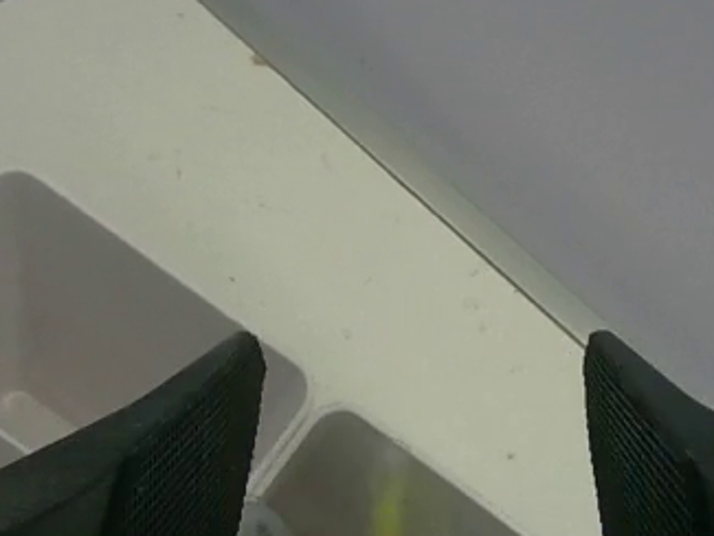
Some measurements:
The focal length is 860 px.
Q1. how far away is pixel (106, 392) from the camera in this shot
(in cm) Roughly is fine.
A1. 27 centimeters

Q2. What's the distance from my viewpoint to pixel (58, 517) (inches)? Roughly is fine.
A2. 3 inches

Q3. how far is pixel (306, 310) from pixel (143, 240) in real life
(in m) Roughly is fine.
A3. 0.07 meters

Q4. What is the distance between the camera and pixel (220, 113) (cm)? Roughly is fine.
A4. 42 centimeters

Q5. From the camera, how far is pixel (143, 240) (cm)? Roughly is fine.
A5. 37 centimeters

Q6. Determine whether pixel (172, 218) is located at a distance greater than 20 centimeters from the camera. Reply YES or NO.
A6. YES

